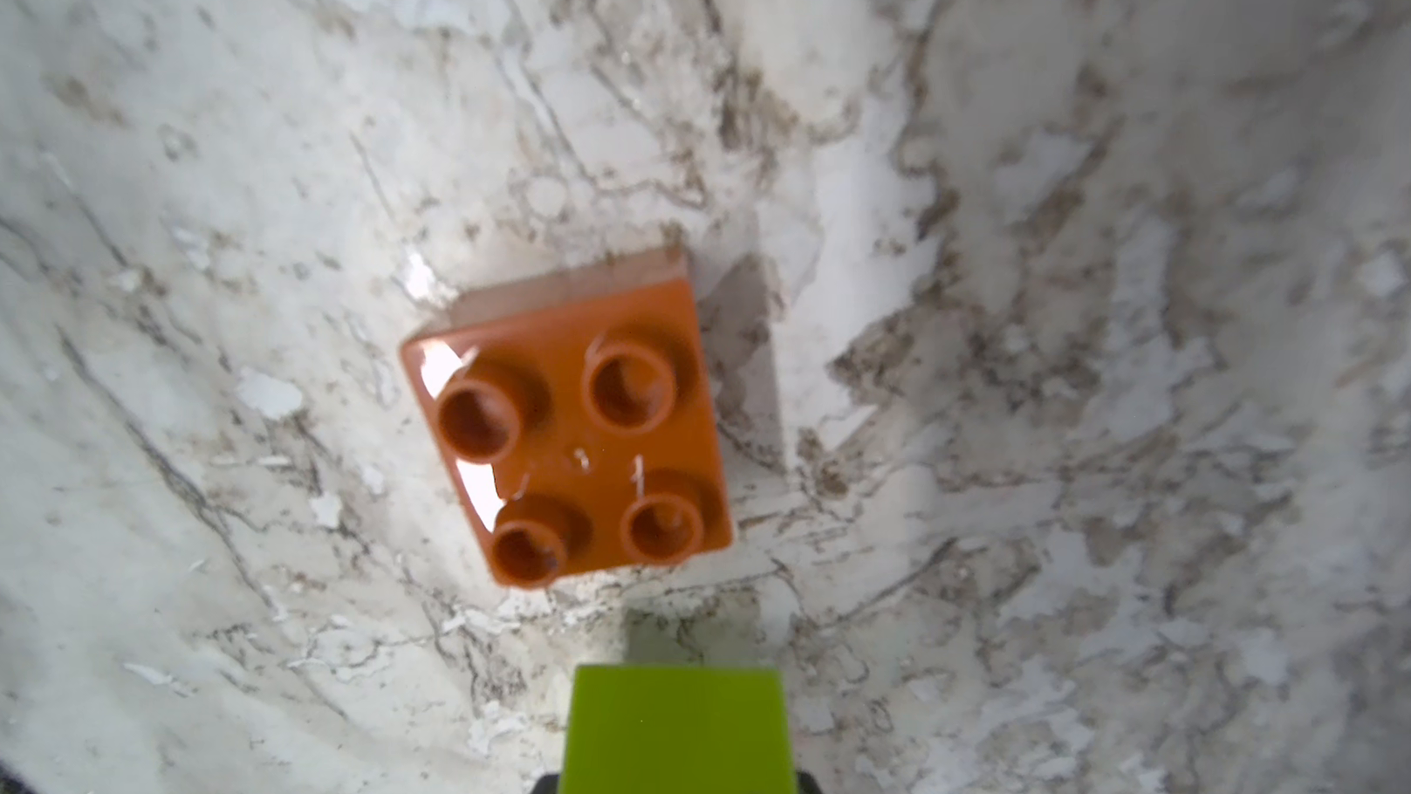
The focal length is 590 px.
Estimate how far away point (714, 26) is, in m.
0.06
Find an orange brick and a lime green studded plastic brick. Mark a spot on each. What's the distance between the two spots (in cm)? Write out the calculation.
Orange brick: at (559, 371), depth ~ 6.1 cm
Lime green studded plastic brick: at (675, 756), depth ~ 7.9 cm
Gap across the image ~ 4.7 cm
Depth gap = 7.9 - 6.1 = 1.8 cm
Straight-line distance = sqrt(gap across the image**2 + depth gap**2) = sqrt(4.7**2 + 1.8**2) = 5.0 cm
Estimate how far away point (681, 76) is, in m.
0.07
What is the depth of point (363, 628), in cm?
10.6
